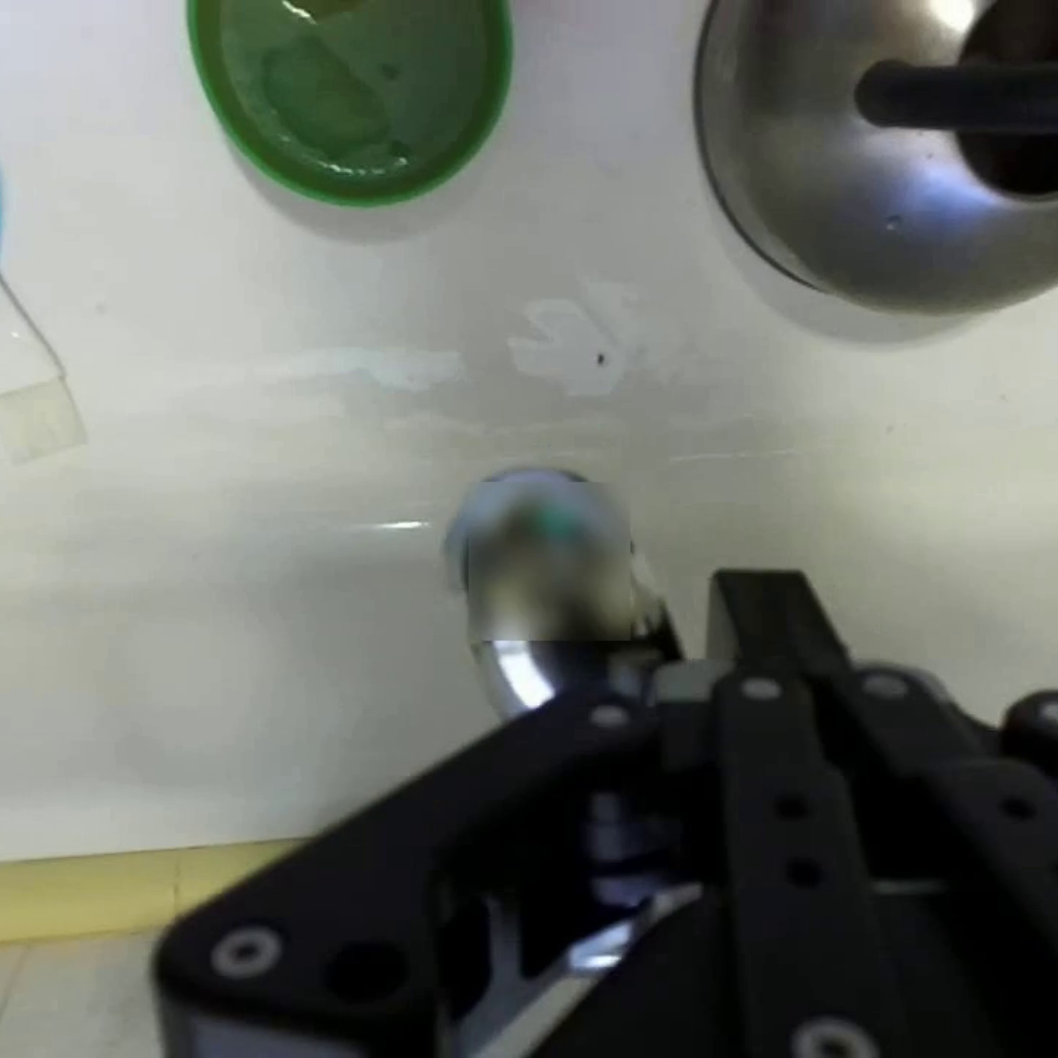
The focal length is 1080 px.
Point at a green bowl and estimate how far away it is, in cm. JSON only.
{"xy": [351, 83], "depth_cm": 41.8}
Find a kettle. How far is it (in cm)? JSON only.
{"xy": [972, 163], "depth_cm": 38.2}
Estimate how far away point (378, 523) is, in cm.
51.7
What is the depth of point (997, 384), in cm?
53.9
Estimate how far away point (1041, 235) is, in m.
0.40
